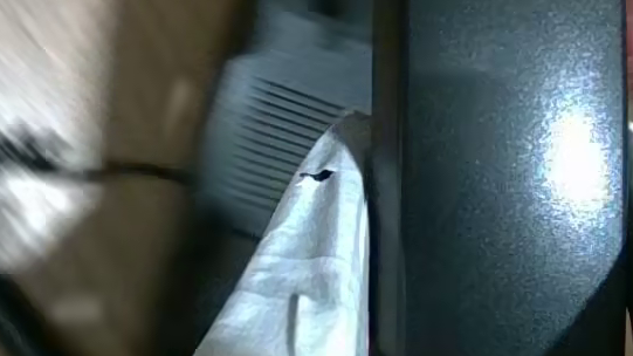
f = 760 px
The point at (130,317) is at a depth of 33.6 centimeters.
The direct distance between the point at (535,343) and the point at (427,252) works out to 1.7 centimeters.
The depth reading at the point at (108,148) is 34.3 centimeters.
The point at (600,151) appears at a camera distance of 9.2 centimeters.
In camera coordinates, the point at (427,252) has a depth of 9.2 centimeters.
